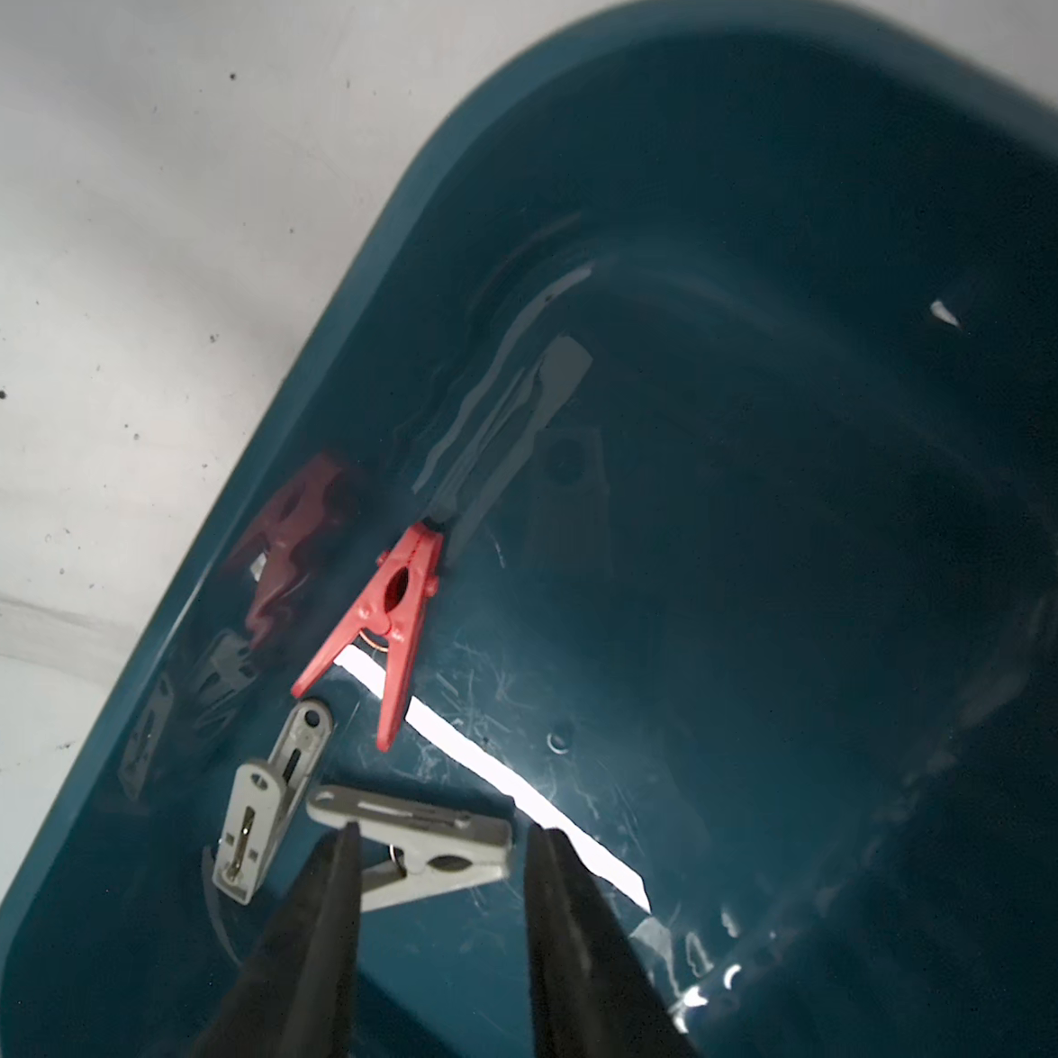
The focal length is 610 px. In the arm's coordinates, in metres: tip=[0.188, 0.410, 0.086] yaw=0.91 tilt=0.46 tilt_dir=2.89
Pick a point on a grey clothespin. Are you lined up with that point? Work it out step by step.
Grey clothespin: pixel (423, 819)
Spot straight below the gripper: (501, 713)
Error right in the picture ≈ -0.020 m
Error up in the picture ≈ -0.027 m
Picture right, in the arm's axes = (cos(yaw), sin(yaw)) = (cos(0.91), sin(0.91)) = (0.614, 0.790)
Picture up, in the arm's axes = (-sin(yaw), cos(yaw)) = (-0.790, 0.614)
Move = error right × picture right + error up × picture up = -0.020 × (0.614, 0.790) + (-0.027) × (-0.790, 0.614) = (0.009, -0.032) m
New position = tip + move = (0.188, 0.410) + (0.009, -0.032) = (0.197, 0.378) m
Distance to move = √(0.009² + (-0.032)²) = 0.033 m
Lined up (within 0.02 m)? 0.033 ≥ 0.02, so no
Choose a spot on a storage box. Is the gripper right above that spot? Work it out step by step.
Storage box: pixel (817, 445)
Spot straight below the gripper: (501, 713)
Error right in the picture ≈ 0.071 m
Error up in the picture ≈ 0.065 m
Picture right, in the arm's axes = (cos(yaw), sin(yaw)) = (cos(0.91), sin(0.91)) = (0.614, 0.790)
Picture up, in the arm's axes = (-sin(yaw), cos(yaw)) = (-0.790, 0.614)
Move = error right × picture right + error up × picture up = 0.071 × (0.614, 0.790) + 0.065 × (-0.790, 0.614) = (-0.008, 0.096) m
New position = tip + move = (0.188, 0.410) + (-0.008, 0.096) = (0.180, 0.506) m
Distance to move = √((-0.008)² + 0.096²) = 0.096 m
Lined up (within 0.02 m)? 0.096 ≥ 0.02, so no
